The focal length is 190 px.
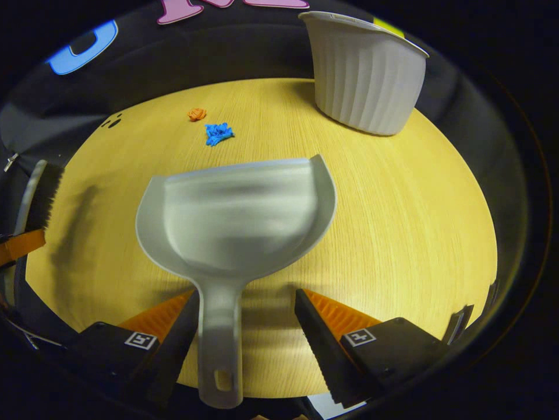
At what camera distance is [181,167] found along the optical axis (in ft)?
0.78

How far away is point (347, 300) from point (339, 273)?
0.102 feet

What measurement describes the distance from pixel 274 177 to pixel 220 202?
0.07 m

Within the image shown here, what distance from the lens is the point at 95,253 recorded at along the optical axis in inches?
6.43

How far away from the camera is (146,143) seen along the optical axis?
27.7 centimetres

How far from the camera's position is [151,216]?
6.57 inches

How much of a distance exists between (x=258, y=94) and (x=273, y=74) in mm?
191

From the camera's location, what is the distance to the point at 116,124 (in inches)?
14.03

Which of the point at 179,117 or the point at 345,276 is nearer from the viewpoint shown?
the point at 345,276

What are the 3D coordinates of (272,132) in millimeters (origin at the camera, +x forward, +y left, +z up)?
(272, 6, 139)

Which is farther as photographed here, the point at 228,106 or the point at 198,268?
the point at 228,106

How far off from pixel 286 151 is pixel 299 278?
18.4cm

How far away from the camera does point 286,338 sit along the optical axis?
131 millimetres

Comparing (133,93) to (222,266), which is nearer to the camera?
(222,266)

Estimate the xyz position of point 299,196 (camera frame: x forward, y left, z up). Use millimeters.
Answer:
(198, -22, 16)

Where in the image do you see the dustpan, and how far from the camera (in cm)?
[233,216], 18.9 cm

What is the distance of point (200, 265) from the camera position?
0.527 ft

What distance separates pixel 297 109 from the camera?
0.31 m
